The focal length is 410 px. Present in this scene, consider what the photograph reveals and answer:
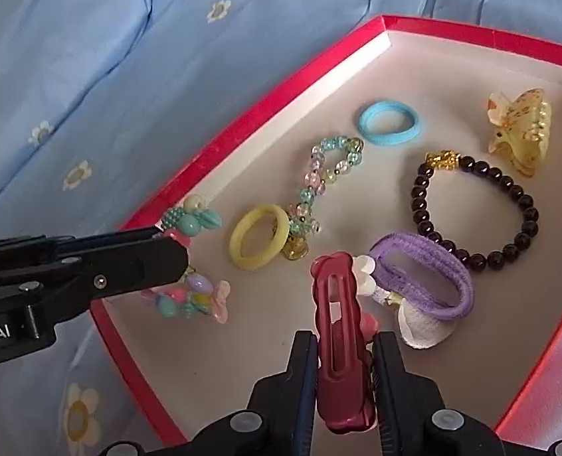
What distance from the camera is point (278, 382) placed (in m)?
0.10

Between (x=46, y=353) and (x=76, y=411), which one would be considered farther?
(x=46, y=353)

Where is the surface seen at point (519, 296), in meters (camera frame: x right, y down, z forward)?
(0.092, 0.027, 0.138)

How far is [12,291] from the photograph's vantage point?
0.338ft

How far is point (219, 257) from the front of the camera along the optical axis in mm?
221

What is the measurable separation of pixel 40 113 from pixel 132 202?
0.45m

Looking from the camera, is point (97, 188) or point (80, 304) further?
point (97, 188)

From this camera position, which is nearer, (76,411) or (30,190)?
(76,411)

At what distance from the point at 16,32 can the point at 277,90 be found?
2.138ft

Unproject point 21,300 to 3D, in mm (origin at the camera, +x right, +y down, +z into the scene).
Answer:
(-77, 20, 101)

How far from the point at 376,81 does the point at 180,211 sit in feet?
0.58

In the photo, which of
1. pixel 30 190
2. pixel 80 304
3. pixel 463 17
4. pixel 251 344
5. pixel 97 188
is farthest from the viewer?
pixel 30 190

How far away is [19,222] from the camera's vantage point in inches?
17.74

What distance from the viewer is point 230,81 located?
0.38 metres

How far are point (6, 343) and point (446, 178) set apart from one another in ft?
0.65

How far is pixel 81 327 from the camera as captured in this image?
0.796 ft

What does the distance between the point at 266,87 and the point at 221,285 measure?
184 mm

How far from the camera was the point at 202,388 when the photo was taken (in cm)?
17.5

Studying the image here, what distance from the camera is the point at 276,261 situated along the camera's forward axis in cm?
20.4

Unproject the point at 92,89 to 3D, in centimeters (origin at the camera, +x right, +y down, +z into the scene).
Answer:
(-33.5, -23.8, 63.1)

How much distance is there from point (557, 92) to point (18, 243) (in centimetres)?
30.4

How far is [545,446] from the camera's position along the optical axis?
9.9 centimetres

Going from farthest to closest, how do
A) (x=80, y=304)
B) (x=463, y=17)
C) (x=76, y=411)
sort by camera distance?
(x=463, y=17) > (x=76, y=411) > (x=80, y=304)
